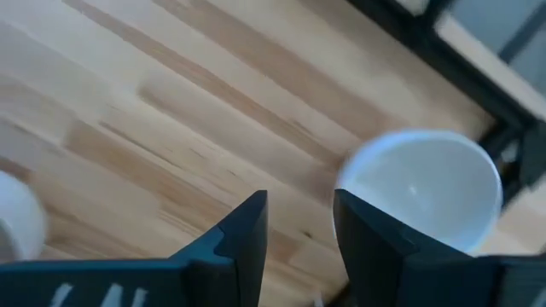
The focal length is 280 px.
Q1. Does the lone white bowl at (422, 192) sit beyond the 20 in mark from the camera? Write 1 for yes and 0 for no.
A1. 0

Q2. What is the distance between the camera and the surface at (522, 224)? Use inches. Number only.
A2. 13.2

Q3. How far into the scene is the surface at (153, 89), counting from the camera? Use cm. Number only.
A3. 26.7

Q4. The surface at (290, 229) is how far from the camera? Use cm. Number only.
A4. 33.4

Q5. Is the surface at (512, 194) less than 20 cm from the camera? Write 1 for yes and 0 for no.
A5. 0

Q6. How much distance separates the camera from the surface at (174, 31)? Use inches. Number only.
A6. 9.8

